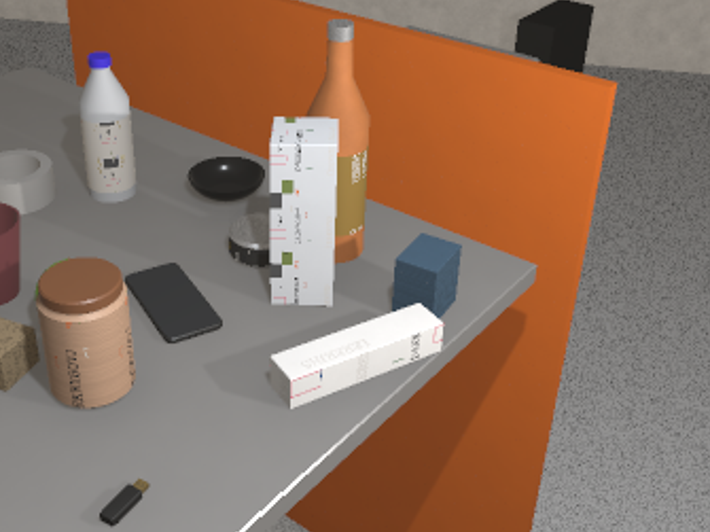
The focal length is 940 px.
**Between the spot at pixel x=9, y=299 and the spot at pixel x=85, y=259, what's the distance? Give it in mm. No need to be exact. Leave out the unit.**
211

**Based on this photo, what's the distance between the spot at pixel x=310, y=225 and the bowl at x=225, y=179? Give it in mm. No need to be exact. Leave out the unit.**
341

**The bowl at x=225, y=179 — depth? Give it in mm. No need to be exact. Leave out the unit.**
1346

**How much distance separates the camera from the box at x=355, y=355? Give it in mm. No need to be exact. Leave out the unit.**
971

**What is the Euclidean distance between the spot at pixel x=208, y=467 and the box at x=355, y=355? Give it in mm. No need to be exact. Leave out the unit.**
190

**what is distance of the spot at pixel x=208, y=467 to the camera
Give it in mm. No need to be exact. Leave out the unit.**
884

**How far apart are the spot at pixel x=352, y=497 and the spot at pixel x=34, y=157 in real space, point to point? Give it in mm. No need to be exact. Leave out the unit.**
932

